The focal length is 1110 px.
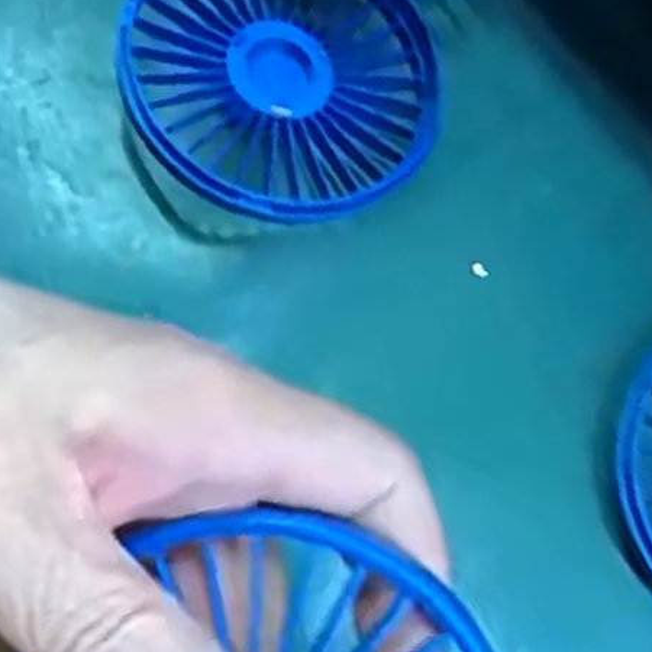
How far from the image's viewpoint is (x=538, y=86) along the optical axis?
32.7cm

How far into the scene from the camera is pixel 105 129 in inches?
11.96

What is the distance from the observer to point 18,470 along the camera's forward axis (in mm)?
167

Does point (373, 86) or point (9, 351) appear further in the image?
point (373, 86)

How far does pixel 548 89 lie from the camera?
0.328 metres

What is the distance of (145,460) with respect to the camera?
0.177 metres

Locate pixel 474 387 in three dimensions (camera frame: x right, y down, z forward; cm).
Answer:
(3.9, 1.6, 31.0)

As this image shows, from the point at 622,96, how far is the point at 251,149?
114 millimetres

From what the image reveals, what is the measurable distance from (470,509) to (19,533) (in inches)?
6.51

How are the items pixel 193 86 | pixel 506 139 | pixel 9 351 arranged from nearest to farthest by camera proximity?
pixel 9 351 < pixel 193 86 < pixel 506 139

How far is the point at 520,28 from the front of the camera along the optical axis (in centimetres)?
32.6

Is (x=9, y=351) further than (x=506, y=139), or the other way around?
(x=506, y=139)

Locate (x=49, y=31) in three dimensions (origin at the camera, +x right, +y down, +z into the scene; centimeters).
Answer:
(-7.8, -8.4, 30.4)

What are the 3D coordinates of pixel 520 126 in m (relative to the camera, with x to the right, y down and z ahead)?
(0.055, -0.058, 0.325)

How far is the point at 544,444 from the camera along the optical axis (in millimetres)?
309

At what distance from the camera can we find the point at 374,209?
312 millimetres

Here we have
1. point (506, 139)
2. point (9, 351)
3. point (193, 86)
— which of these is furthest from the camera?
point (506, 139)

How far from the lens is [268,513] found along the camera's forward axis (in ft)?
0.625

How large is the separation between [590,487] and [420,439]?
45 millimetres

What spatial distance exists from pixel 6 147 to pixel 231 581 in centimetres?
15.8

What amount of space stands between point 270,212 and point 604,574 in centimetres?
12.8
